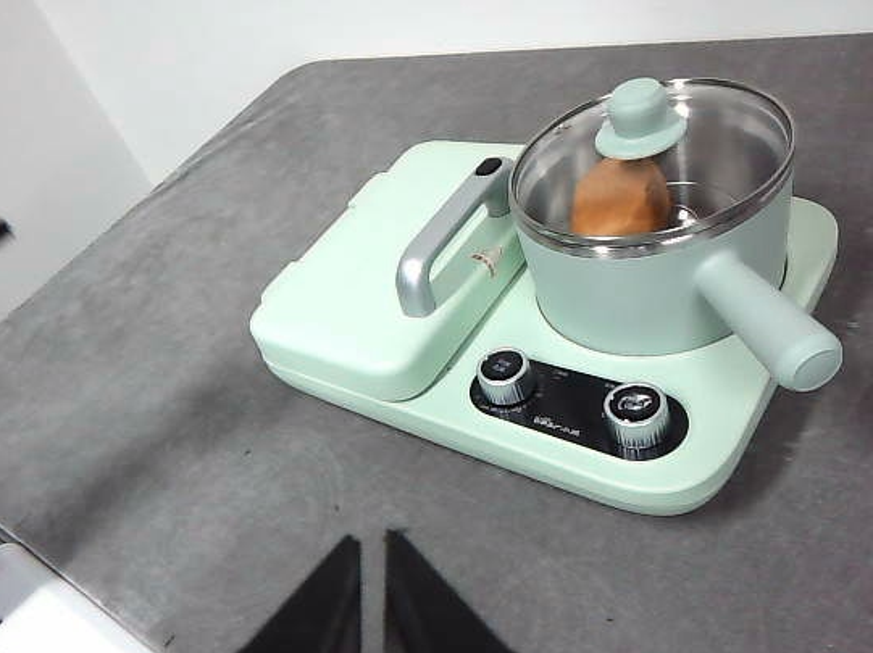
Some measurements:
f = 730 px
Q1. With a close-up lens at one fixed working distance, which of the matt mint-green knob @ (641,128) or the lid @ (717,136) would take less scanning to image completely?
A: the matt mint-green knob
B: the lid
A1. A

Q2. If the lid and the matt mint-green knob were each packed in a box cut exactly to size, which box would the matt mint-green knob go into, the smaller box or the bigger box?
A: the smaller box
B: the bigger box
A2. A

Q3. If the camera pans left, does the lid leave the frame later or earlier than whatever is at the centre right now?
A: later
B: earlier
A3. B

